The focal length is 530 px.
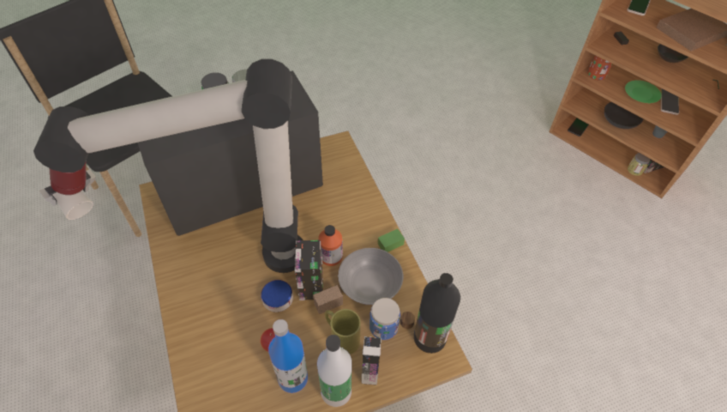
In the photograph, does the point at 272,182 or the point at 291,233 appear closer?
the point at 272,182

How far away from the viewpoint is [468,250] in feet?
7.660

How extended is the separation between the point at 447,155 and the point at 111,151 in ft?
5.008

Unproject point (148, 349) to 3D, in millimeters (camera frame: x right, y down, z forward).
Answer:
(-820, 549, 2032)

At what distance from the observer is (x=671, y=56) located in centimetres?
233.3

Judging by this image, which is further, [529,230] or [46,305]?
[529,230]

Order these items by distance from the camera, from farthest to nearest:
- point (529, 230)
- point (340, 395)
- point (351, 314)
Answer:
point (529, 230) > point (351, 314) > point (340, 395)

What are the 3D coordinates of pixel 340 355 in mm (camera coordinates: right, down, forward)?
(-48, 318, 1132)

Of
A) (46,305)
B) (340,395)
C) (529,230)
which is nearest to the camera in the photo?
(340,395)

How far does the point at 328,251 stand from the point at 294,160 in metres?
0.300

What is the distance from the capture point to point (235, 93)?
105.5 centimetres

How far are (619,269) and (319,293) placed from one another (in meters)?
1.492

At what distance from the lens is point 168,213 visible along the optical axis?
4.950 feet

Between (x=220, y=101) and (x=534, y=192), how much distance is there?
1.853m

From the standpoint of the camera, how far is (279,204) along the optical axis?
131.6 centimetres

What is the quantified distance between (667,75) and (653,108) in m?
0.174

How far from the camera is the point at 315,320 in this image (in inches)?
56.67

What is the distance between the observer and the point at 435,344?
1344mm

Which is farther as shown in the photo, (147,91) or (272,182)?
(147,91)

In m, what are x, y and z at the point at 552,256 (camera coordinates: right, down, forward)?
(0.826, 0.219, 2.323)

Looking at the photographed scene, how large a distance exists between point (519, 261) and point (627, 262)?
475 mm

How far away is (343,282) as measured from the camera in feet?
4.847

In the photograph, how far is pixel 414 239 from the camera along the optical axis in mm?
2366
